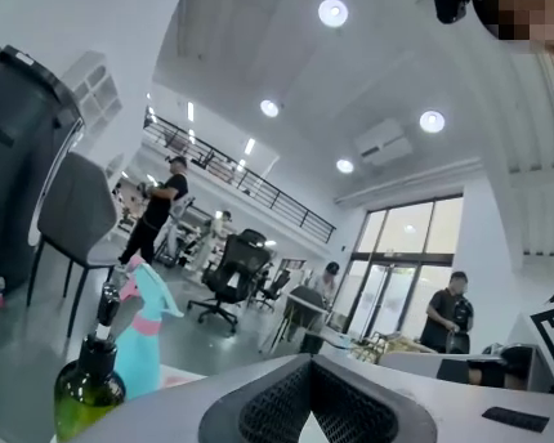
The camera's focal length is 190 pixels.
deeper object, the point at (x=376, y=159) vs the teal spray bottle at (x=148, y=325): point at (x=376, y=159)
viewer distance to the point at (x=344, y=264) (m): 5.85
extra camera distance the point at (x=362, y=209) compared to the point at (x=343, y=305) (m): 1.54
the point at (x=302, y=223) behind the point at (x=407, y=303) (depth) (m): 3.30
camera range to the point at (x=454, y=164) (m): 3.43
